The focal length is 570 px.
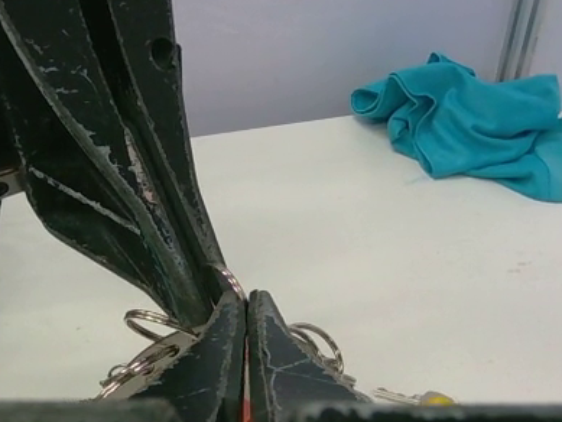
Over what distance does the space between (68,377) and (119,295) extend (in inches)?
3.48

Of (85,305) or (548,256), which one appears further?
(548,256)

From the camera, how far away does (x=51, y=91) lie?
0.461ft

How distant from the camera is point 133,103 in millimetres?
152

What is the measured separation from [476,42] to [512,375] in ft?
1.834

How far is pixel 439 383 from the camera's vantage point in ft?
1.276

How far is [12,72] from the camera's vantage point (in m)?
0.152

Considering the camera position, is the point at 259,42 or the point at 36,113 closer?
the point at 36,113

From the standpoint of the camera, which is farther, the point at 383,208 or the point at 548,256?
the point at 383,208

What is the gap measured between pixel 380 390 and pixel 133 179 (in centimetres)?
28.9

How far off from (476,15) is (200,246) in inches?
29.63

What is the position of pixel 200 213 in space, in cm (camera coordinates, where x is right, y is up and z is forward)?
(-2.2, -0.1, 15.4)

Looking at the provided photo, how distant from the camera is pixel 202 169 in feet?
2.076

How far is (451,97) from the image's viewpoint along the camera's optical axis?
63.9cm

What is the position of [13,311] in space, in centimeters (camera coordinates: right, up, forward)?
(-21.9, -8.2, 44.8)

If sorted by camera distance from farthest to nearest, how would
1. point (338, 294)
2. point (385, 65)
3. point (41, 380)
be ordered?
point (385, 65)
point (338, 294)
point (41, 380)

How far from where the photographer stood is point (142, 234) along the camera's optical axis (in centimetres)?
15.2

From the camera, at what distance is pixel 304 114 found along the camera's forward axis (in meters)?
0.793

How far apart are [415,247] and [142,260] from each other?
39.1 centimetres

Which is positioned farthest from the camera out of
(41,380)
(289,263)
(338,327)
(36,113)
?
(289,263)

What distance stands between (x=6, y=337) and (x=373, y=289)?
11.63 inches

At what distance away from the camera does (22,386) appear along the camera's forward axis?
1.267ft

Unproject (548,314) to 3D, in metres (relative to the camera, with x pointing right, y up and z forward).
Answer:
(0.209, -0.081, 0.446)
